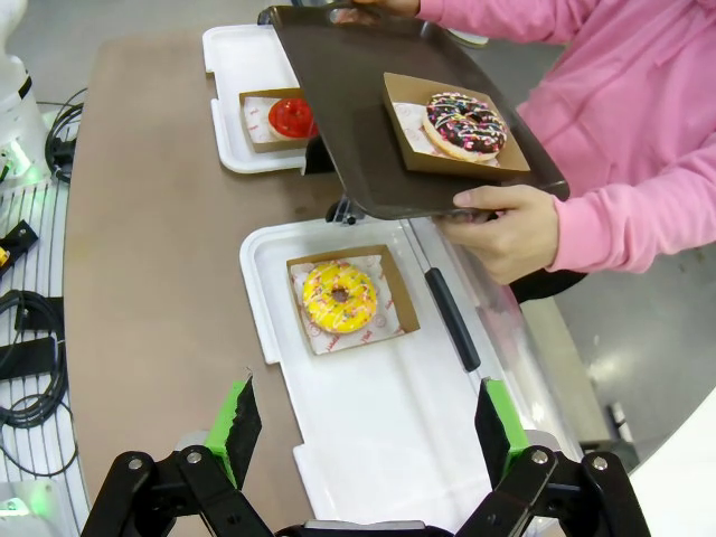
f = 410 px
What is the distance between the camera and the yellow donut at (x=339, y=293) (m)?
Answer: ~0.499m
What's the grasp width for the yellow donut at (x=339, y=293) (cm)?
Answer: ~9.2cm
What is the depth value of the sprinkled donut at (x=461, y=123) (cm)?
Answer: ~39.2cm
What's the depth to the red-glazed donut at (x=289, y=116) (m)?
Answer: ~0.629m
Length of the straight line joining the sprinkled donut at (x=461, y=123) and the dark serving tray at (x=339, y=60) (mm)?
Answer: ~184mm
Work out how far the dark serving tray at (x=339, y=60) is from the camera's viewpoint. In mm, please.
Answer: ~458mm
